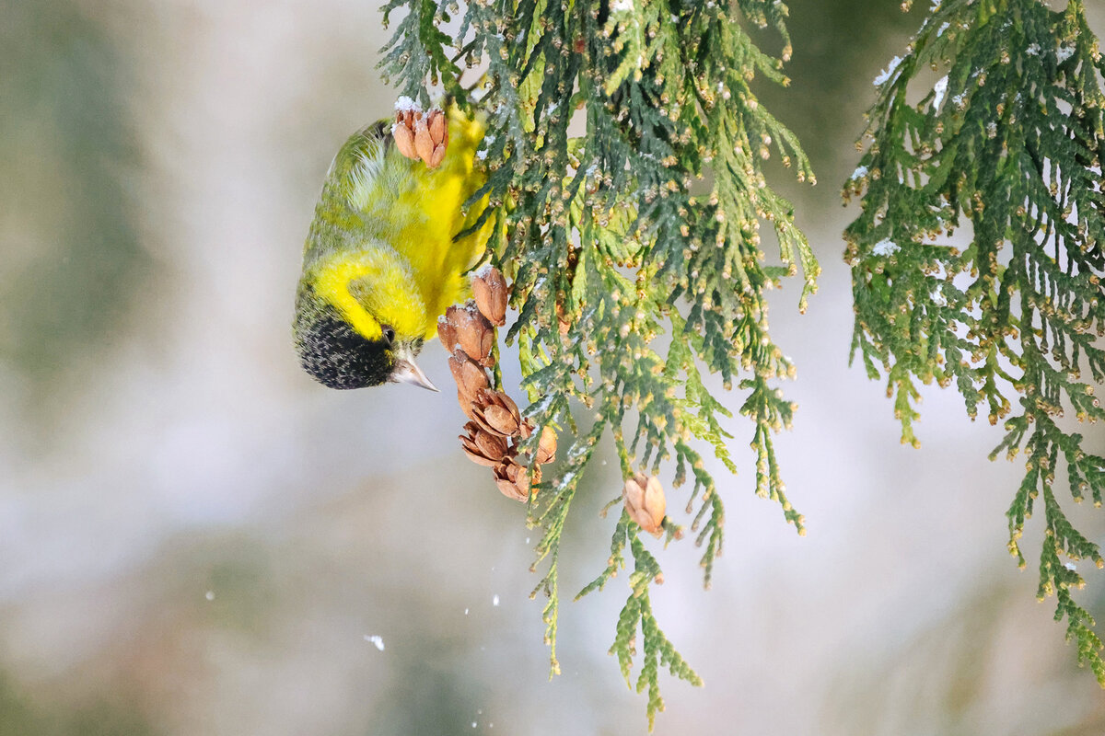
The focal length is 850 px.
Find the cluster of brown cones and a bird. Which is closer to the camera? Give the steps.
Cluster of brown cones: at (486, 402), depth ≈ 13.9 cm
Bird: at (389, 248), depth ≈ 17.4 cm
Comparison: 13.9 < 17.4
Closer to the camera: cluster of brown cones
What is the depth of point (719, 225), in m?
0.12
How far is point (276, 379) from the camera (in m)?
0.24
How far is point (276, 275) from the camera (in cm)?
23.8
